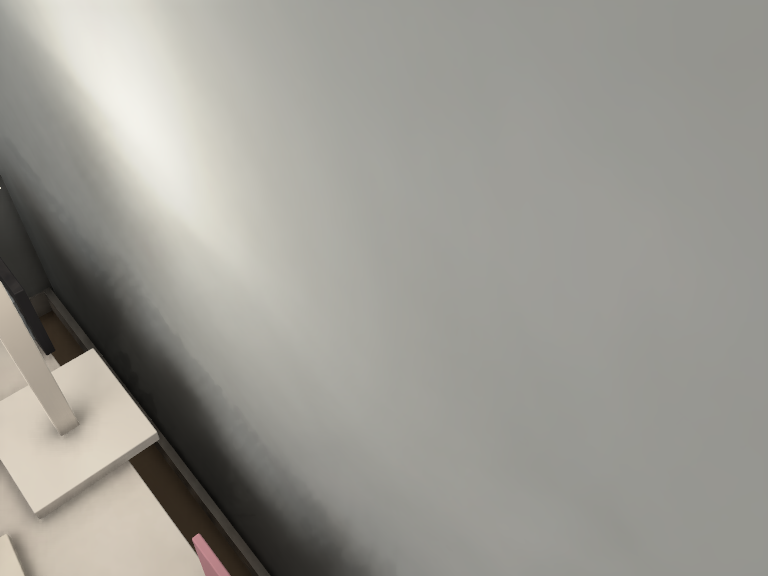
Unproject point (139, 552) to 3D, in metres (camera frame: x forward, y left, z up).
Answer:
(0.904, 0.320, -0.346)

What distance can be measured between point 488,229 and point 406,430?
10.26 inches

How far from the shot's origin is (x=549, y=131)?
0.295 metres

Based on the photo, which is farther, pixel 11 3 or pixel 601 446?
pixel 11 3

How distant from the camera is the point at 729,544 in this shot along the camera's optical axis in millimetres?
342

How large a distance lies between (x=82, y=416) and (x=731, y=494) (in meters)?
0.889

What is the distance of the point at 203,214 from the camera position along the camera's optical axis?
0.677 meters

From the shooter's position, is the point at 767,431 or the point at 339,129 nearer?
the point at 767,431

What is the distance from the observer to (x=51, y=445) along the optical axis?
3.121ft

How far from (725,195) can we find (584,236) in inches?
2.79

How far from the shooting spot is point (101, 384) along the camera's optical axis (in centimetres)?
101.4

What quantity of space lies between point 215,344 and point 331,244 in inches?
17.47

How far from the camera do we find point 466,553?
60.8 cm

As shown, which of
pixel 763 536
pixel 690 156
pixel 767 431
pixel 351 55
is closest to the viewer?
pixel 690 156

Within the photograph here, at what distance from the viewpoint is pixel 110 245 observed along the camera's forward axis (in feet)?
3.512

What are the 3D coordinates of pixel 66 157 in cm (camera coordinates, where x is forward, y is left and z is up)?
(99.4, 45.7, 18.8)

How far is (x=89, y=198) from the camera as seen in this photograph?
1.016m

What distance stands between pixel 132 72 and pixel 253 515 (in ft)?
3.098

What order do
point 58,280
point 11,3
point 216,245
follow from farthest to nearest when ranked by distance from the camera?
point 58,280, point 11,3, point 216,245

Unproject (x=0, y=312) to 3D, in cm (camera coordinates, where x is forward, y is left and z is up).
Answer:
(73.4, 40.8, -2.6)

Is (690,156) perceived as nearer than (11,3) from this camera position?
Yes

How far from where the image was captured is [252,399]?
35.19 inches

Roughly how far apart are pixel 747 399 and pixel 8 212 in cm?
173.6
